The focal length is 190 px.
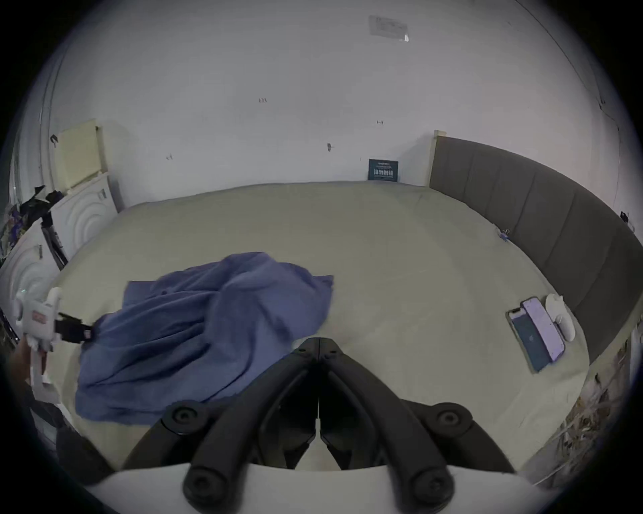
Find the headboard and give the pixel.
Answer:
[557,215]

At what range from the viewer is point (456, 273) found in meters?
0.342

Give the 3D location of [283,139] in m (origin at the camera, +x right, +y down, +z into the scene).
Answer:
(-0.194, -0.610, 0.854)

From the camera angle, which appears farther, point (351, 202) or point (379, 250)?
point (351, 202)

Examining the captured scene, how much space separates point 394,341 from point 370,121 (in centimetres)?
102.1

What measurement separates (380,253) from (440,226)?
10.48 inches

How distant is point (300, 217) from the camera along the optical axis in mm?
569

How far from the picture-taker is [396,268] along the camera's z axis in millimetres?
367

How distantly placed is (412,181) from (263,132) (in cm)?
88.1

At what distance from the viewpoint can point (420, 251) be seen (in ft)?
1.349

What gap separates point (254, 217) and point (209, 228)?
0.498ft

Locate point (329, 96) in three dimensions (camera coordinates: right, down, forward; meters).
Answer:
(0.038, -0.806, 0.734)

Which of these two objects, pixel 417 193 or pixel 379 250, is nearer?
pixel 379 250

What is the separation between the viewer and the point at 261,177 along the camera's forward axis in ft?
3.138

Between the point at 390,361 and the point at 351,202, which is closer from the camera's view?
the point at 390,361

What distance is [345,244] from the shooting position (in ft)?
1.439

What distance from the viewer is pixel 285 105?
0.751 meters

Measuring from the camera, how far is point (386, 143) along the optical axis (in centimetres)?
88.2
